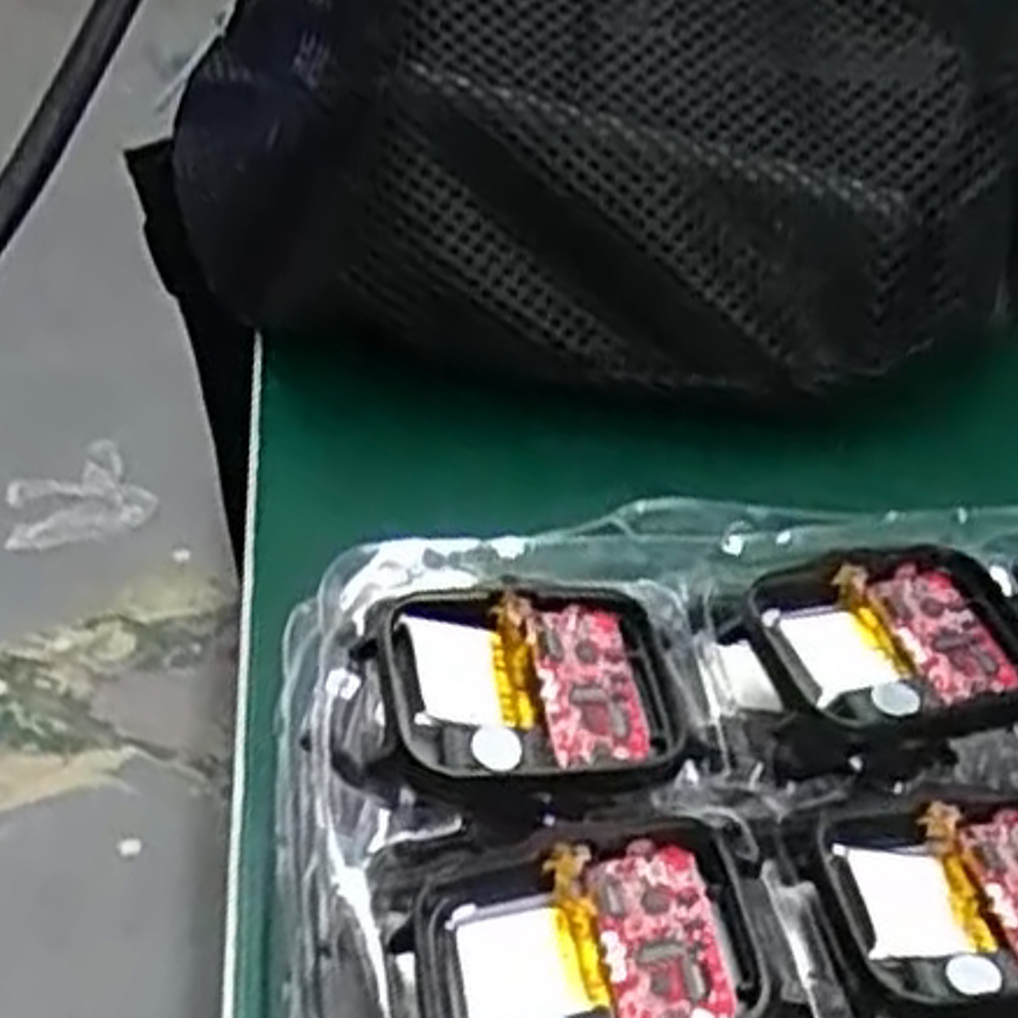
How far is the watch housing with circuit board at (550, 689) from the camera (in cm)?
22.7
